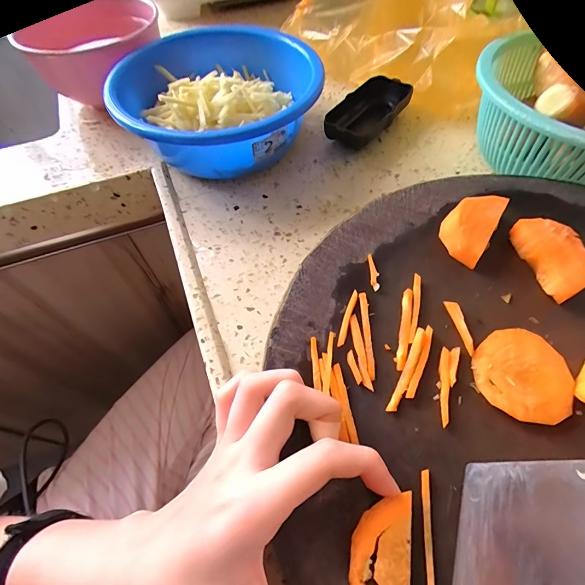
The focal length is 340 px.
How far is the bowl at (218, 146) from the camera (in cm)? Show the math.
Endpoints: (102, 92), (322, 92)
True size ≈ 21.9 cm
Size in pixels = 322 - 102 = 220 px
Depth = focal length × true size / size in pixels = 340 × 21.9 / 220 = 33.8 cm
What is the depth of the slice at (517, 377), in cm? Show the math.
Endpoints: (473, 377), (573, 377)
True size ≈ 5.3 cm
Size in pixels = 573 - 473 = 100 px
Depth = focal length × true size / size in pixels = 340 × 5.3 / 100 = 18.0 cm
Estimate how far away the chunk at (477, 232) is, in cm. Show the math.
Endpoints: (503, 196), (467, 267)
True size ≈ 5.3 cm
Size in pixels = √((503 - 467)² + (267 - 196)²) = 80 px
Depth = focal length × true size / size in pixels = 340 × 5.3 / 80 = 22.5 cm
